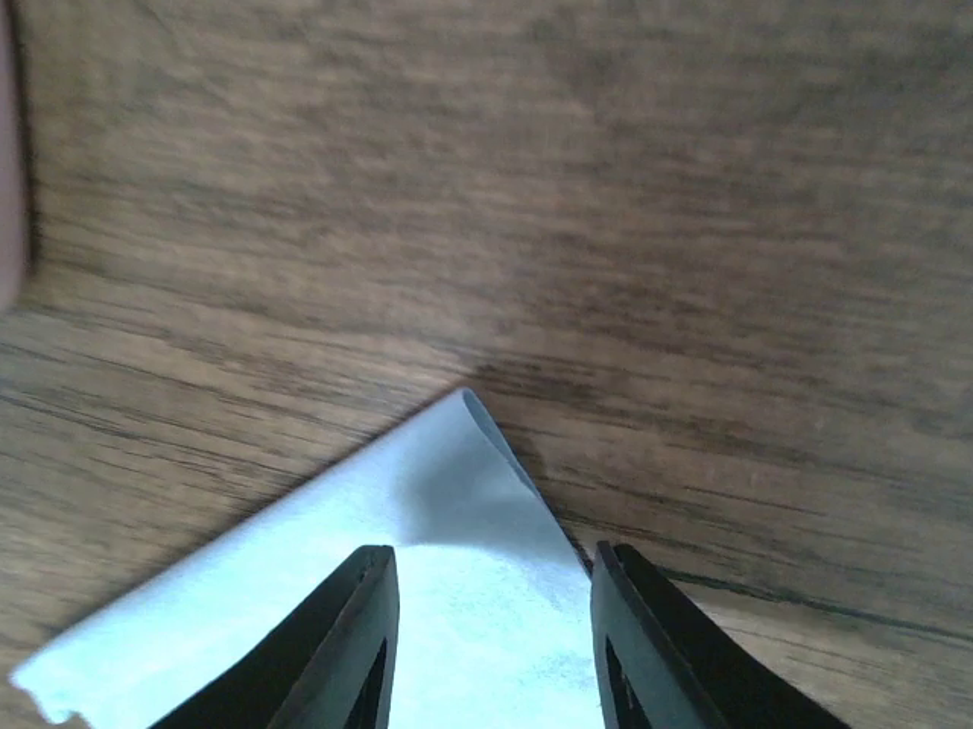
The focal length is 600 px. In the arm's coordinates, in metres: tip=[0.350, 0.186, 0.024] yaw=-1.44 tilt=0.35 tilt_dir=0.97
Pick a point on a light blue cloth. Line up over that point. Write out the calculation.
Light blue cloth: pixel (494, 623)
Where the gripper would land: (503, 556)
Gap right in the picture ≈ -0.003 m
Gap up in the picture ≈ -0.015 m
Picture right, in the arm's axes = (cos(yaw), sin(yaw)) = (cos(-1.44), sin(-1.44)) = (0.130, -0.991)
Picture up, in the arm's axes = (-sin(yaw), cos(yaw)) = (0.991, 0.130)
Move = gap right * picture right + gap up * picture up = -0.003 * (0.130, -0.991) + (-0.015) * (0.991, 0.130) = (-0.015, 0.001) m
Target = tip + move = (0.350, 0.186) + (-0.015, 0.001) = (0.335, 0.187) m
Distance to move = sqrt((-0.015)^2 + 0.001^2) = 0.015 m
Lined up before the move (within 0.02 m)? 0.015 < 0.02, so yes
